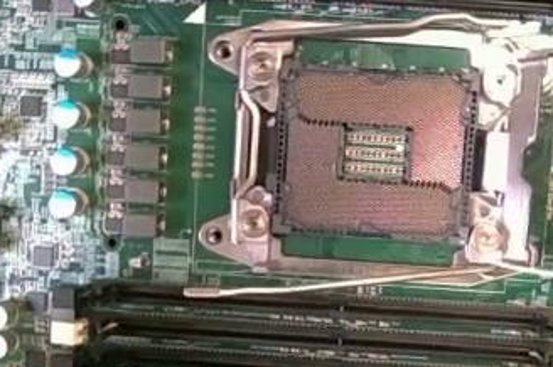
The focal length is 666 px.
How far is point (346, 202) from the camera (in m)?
0.200
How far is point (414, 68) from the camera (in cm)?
19.7
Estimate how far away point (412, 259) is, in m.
0.202
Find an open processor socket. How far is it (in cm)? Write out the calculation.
Location: (371, 157)
Edges: (471, 272), (485, 20)
Span in pixels = √((485 − 471)² + (272 − 20)²) = 252 px
True span ≈ 7.4 cm
Distance = focal length × true span / span in pixels = 666 × 7.4 / 252 = 19.6 cm
